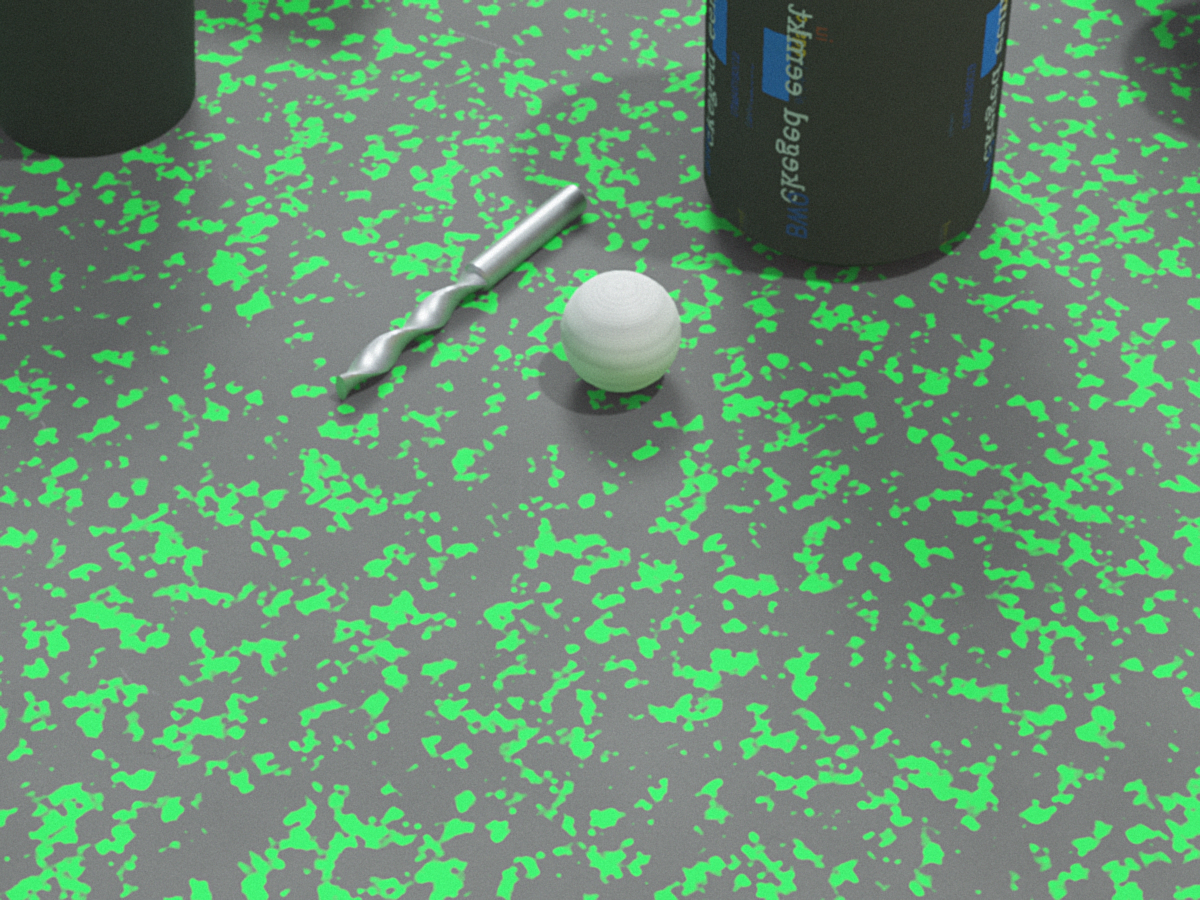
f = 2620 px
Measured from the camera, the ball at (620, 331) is 54.2 centimetres away.
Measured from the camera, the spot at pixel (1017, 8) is 65.8 centimetres away.
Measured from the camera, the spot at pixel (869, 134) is 55.5 centimetres away.
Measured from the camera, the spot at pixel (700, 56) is 64.6 centimetres away.
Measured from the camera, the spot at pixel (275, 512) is 53.7 centimetres away.
